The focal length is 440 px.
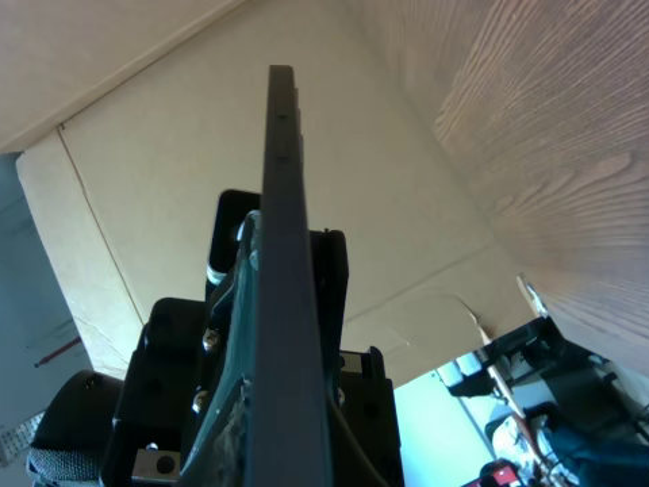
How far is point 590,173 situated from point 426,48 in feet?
0.916

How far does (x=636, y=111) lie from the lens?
0.304 m

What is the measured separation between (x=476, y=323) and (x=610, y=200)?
1.463 ft

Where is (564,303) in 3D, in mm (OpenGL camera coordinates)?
(347, -87, -658)

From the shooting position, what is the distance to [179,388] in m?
0.158

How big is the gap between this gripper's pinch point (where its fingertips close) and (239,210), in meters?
0.122

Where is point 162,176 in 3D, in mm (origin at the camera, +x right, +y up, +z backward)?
(-308, 127, -814)

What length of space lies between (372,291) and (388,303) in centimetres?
3.6

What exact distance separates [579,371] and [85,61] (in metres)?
3.529

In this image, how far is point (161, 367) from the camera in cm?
15.9

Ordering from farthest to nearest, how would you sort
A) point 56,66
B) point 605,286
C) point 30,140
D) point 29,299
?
point 29,299
point 30,140
point 56,66
point 605,286

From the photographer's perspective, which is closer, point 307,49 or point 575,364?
point 307,49

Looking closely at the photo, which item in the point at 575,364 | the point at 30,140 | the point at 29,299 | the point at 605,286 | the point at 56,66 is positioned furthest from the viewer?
the point at 575,364

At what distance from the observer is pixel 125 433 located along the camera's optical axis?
0.149 meters

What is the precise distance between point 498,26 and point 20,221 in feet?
10.192

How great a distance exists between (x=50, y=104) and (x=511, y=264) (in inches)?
34.52

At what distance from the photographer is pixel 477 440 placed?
341.6 centimetres

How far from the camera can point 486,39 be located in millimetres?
428

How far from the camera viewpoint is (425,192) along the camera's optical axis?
805mm

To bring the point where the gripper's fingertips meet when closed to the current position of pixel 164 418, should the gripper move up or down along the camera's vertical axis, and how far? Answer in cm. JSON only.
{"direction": "down", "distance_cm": 2.8}

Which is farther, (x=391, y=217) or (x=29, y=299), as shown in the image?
(x=29, y=299)

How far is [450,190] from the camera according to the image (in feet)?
2.638

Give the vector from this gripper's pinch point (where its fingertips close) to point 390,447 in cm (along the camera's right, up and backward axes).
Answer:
(3.0, -3.9, -6.5)

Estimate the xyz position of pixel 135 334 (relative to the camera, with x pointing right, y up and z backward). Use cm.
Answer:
(-36.1, -17.5, -81.5)

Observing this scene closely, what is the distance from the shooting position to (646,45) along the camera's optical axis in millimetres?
266

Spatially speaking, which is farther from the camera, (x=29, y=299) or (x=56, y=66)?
(x=29, y=299)

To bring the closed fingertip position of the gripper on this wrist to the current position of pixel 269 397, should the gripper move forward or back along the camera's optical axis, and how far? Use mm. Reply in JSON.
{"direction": "back", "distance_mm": 33}
